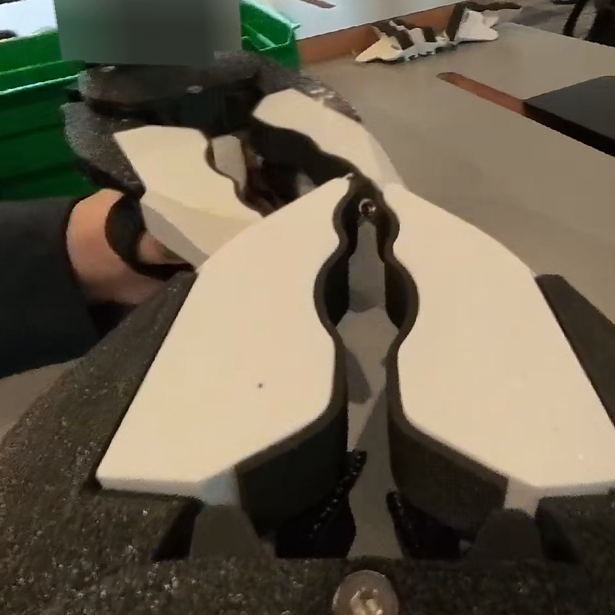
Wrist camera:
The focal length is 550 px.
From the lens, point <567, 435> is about 67 millimeters away.
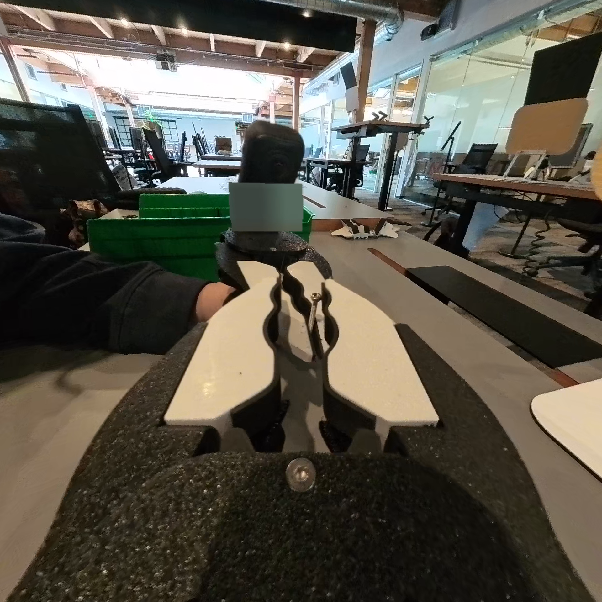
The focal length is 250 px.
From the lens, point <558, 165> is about 2189 millimeters away.
